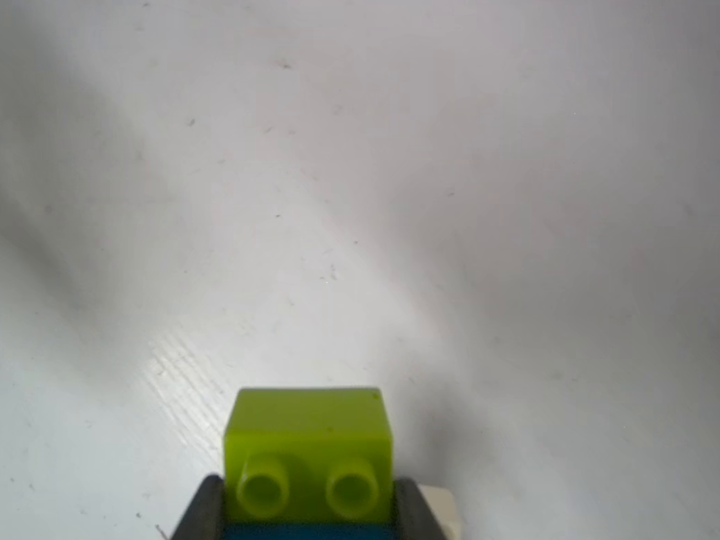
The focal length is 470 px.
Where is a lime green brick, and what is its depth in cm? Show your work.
Pixel: (307, 442)
Edge pixels: (224, 455), (391, 455)
Size in pixels = 391 - 224 = 167 px
True size ≈ 3.1 cm
Distance from the camera = focal length × true size / size in pixels = 470 × 3.1 / 167 = 8.7 cm
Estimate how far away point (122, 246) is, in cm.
20.7
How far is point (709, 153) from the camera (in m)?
0.18
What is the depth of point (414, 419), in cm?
19.2
